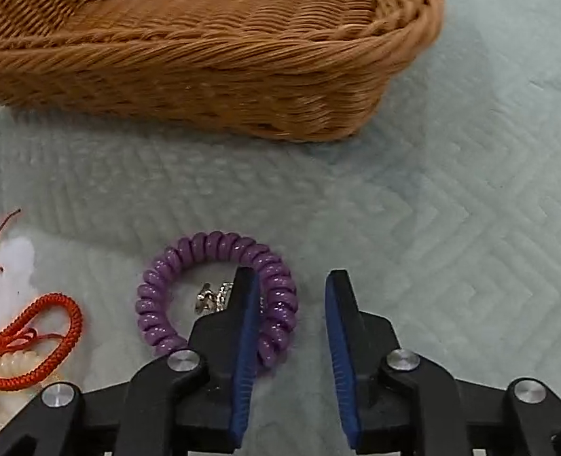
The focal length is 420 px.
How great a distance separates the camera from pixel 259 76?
122mm

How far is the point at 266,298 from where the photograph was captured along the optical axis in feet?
0.426

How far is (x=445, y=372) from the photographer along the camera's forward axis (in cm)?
7.3

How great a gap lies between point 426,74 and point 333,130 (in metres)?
0.074

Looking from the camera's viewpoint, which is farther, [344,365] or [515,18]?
[515,18]

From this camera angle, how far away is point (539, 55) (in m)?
0.193

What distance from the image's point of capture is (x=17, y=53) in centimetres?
13.8

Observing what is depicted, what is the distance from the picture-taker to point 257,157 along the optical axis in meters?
0.173

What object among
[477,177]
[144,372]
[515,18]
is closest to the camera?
[144,372]

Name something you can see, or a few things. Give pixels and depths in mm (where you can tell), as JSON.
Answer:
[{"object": "purple coil", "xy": [217, 300]}, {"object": "wicker basket", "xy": [185, 76], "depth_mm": 134}, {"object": "red cord", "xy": [29, 338]}]

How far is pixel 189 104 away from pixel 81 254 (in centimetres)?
7.6

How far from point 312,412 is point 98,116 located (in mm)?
178

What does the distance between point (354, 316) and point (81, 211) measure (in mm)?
129

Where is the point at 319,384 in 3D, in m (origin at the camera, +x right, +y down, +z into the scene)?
(0.011, 0.047, 0.118)

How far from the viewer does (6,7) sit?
219mm

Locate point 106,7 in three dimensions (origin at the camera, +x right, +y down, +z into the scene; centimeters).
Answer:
(-13.8, -16.6, 27.0)

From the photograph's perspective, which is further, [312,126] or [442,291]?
[312,126]

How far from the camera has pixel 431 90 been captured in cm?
18.5
